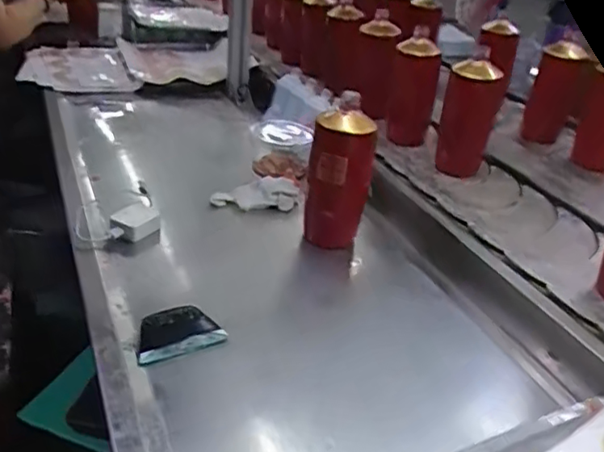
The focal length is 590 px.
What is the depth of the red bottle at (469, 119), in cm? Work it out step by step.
Edges: (481, 59), (454, 177)
Actual size ≈ 20.4 cm
Size in the image = √((481 − 454)² + (177 − 59)²) = 121 px
Distance = focal length × actual size ÷ size in the image = 590 × 20.4 ÷ 121 = 99.5 cm
